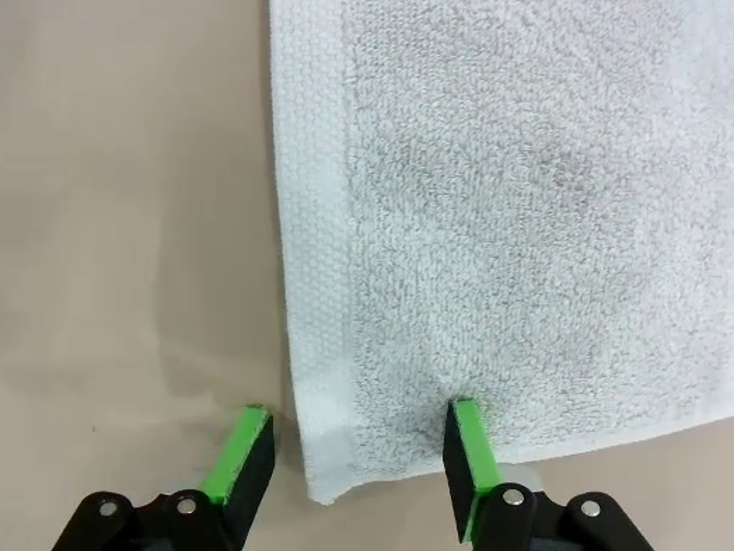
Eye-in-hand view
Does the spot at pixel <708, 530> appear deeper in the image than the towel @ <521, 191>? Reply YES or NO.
YES
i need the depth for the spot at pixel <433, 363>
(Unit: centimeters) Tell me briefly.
The spot at pixel <433, 363> sits 14.4 centimeters from the camera.
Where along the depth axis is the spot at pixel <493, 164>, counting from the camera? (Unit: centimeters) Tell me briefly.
The distance between the lens and the spot at pixel <493, 164> is 12.8 centimeters.
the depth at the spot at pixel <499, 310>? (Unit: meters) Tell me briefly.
The depth of the spot at pixel <499, 310> is 0.142 meters.
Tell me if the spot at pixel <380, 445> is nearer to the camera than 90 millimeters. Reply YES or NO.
NO
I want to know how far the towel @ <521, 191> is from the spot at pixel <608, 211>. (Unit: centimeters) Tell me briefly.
Measured in 3D, the distance from the towel @ <521, 191> to the spot at pixel <608, 211> is 3.0 centimeters.
